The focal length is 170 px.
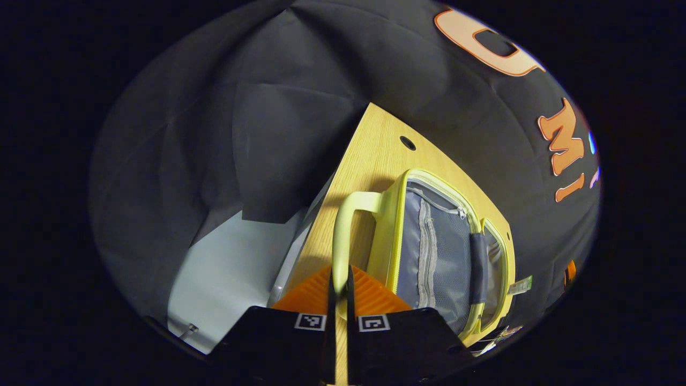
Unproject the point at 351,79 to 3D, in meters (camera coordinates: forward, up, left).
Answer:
(0.405, 0.402, -0.027)

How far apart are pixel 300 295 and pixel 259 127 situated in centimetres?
56.2

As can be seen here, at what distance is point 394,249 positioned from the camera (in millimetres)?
136

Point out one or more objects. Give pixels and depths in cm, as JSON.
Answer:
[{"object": "table", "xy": [374, 145], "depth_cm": 33.2}, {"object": "open suitcase", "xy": [445, 252], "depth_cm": 20.2}]

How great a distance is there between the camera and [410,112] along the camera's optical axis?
0.472m

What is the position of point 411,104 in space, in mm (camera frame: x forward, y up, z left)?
(439, 332, -219)

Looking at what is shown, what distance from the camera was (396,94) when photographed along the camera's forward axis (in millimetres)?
427

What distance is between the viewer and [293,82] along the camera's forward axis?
38.4cm

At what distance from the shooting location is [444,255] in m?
0.198

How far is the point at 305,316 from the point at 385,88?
0.591m

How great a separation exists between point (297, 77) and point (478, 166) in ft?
2.354

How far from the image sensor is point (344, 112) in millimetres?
515

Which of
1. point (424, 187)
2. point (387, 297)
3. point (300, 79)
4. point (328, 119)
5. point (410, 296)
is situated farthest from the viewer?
point (328, 119)

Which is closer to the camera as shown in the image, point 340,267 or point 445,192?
point 340,267

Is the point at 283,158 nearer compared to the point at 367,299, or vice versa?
the point at 367,299

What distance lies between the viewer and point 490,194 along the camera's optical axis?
1.705ft

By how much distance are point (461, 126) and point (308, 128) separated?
52.8 cm

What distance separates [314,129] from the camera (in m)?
0.547
